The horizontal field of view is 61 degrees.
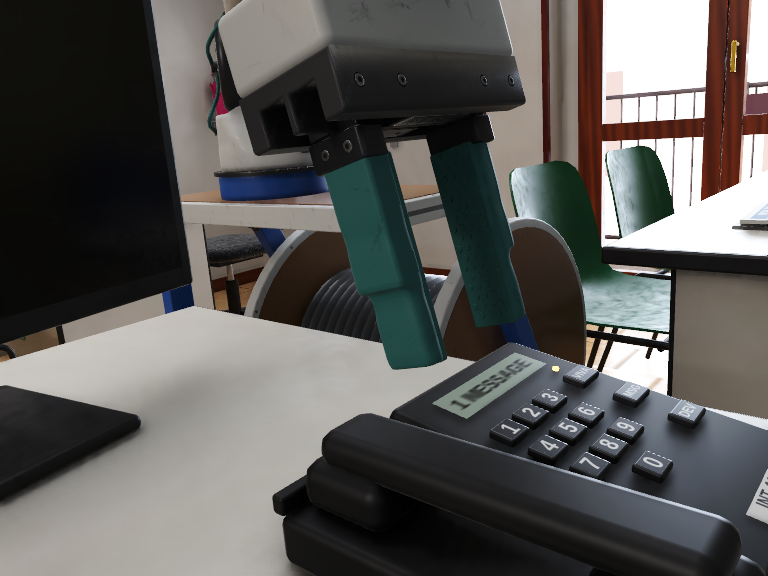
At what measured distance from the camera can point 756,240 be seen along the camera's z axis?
0.943 meters

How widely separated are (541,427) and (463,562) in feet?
0.308

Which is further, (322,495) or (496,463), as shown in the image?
(322,495)

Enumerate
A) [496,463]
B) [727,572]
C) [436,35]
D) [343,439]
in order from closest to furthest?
[727,572], [436,35], [496,463], [343,439]

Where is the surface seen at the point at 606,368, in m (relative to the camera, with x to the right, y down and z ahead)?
(0.819, 0.296, 2.397)

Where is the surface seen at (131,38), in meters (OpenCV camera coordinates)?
(-0.197, -0.195, 0.508)

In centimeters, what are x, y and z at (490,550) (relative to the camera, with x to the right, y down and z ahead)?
(4.4, 10.8, 26.7)

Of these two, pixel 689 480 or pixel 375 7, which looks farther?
pixel 689 480

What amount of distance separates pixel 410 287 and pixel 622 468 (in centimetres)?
15.6

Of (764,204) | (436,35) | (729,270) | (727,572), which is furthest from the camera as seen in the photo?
(764,204)

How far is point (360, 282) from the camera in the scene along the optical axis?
0.227 metres

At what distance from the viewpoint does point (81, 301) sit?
19.04 inches

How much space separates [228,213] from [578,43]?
8.620 ft

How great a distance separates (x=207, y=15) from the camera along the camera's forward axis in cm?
383.8

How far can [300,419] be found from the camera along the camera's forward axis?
0.465 metres

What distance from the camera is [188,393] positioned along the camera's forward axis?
1.734ft

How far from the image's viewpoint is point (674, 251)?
3.016 feet

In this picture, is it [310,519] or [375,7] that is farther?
[310,519]

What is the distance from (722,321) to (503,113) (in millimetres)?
2456

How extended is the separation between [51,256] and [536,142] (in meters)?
2.917

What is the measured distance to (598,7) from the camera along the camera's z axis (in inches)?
115.47

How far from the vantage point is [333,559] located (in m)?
0.282

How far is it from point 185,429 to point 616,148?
10.826 meters
